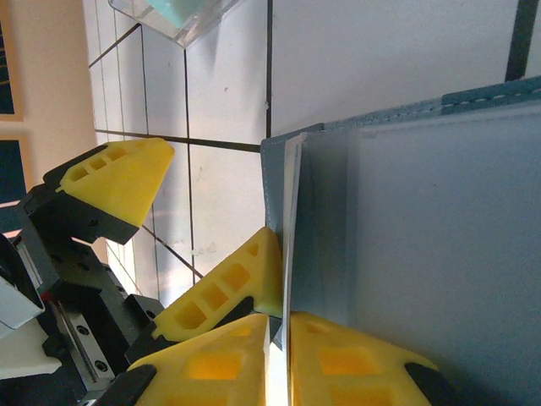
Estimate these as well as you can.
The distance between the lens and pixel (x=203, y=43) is 8.0in.
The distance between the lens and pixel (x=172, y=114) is 10.2in.
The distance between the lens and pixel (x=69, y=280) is 6.0in.
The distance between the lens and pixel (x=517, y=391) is 2.8in.
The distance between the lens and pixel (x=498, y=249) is 2.8in.
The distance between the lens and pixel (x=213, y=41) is 7.6in.
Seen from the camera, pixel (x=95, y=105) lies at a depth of 20.7in.
